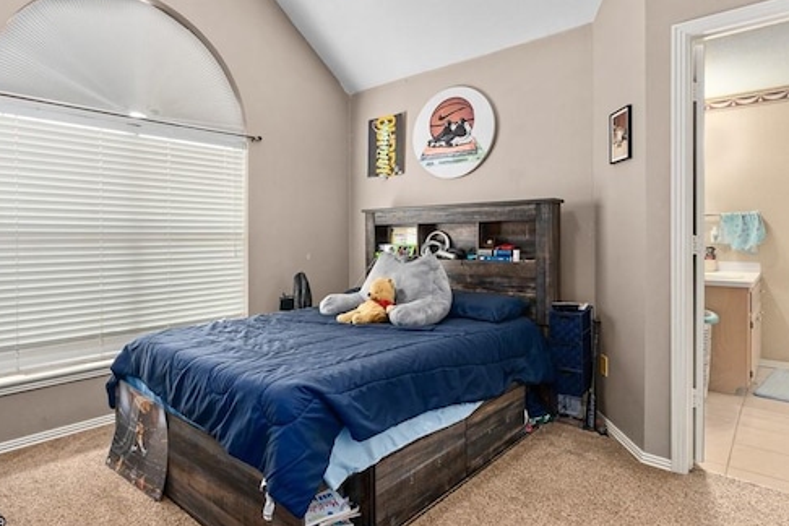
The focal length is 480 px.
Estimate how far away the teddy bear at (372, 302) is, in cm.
302.3
